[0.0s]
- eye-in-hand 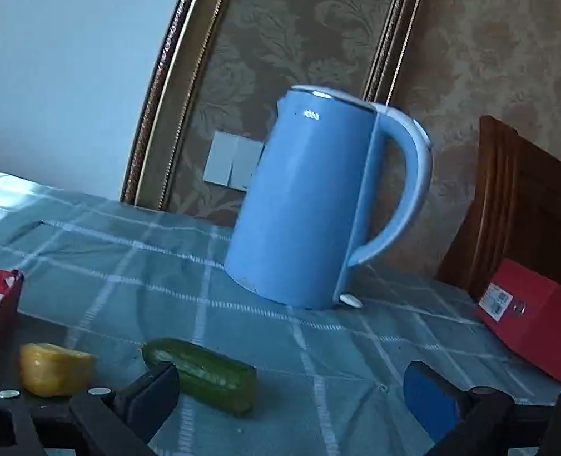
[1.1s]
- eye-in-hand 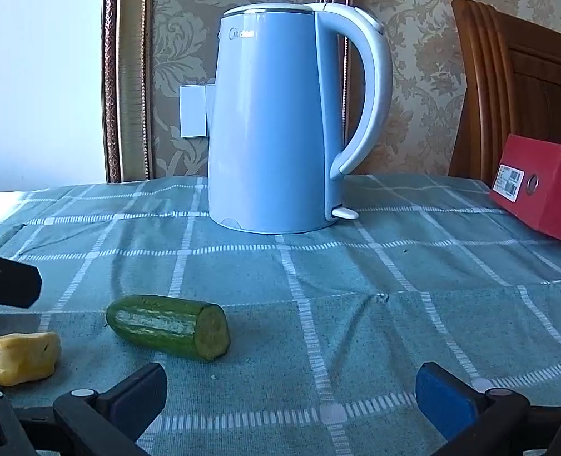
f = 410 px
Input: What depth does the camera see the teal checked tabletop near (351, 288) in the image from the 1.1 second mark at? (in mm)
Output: Relative to the camera, the teal checked tabletop near (351, 288) in the image from the 1.1 second mark sits at a depth of 308 millimetres.
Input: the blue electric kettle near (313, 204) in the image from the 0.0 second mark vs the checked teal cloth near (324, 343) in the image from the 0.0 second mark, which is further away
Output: Of the blue electric kettle near (313, 204) in the image from the 0.0 second mark and the checked teal cloth near (324, 343) in the image from the 0.0 second mark, the one farther from the camera is the blue electric kettle.
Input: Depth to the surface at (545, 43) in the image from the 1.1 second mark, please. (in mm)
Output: The surface at (545, 43) in the image from the 1.1 second mark is at a depth of 705 millimetres.
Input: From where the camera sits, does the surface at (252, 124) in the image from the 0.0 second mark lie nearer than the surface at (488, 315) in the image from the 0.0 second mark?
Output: no
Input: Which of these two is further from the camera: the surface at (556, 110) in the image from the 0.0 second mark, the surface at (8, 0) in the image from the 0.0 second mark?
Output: Given the surface at (556, 110) in the image from the 0.0 second mark and the surface at (8, 0) in the image from the 0.0 second mark, the farther one from the lens is the surface at (556, 110) in the image from the 0.0 second mark.
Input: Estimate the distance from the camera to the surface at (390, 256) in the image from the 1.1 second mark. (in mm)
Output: Measured from the camera, the surface at (390, 256) in the image from the 1.1 second mark is 369 millimetres away.
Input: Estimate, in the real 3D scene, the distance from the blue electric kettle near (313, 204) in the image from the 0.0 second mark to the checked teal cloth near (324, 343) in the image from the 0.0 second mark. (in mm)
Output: The actual distance between the blue electric kettle near (313, 204) in the image from the 0.0 second mark and the checked teal cloth near (324, 343) in the image from the 0.0 second mark is close to 144 millimetres.
